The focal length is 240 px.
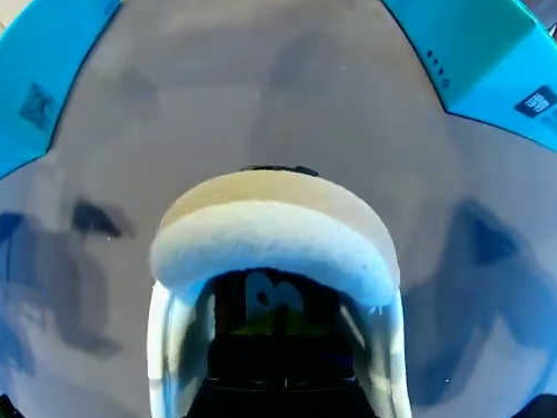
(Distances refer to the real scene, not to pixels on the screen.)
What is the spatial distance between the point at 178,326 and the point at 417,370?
0.176 metres

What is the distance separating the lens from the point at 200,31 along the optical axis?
7.27 inches

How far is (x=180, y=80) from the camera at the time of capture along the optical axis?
0.170m

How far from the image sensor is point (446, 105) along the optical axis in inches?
6.59

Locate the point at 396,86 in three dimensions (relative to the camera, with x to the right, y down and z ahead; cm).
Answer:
(10.5, -11.2, 17.3)

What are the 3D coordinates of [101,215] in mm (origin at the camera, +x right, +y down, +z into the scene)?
(-138, 3, 146)

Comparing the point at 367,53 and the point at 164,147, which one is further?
the point at 367,53

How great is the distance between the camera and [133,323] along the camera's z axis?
0.430 feet

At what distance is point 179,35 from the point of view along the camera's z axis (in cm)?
18.4

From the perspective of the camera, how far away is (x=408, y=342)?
0.132 m

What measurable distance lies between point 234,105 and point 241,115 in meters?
0.011

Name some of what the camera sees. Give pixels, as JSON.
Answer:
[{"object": "padded heel collar", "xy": [276, 234]}]

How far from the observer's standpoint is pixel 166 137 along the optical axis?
6.25 inches

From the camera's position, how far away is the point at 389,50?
0.604ft

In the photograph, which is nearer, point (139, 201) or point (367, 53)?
point (139, 201)

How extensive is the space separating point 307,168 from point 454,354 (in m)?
0.198

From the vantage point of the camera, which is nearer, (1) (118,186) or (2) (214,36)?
(1) (118,186)
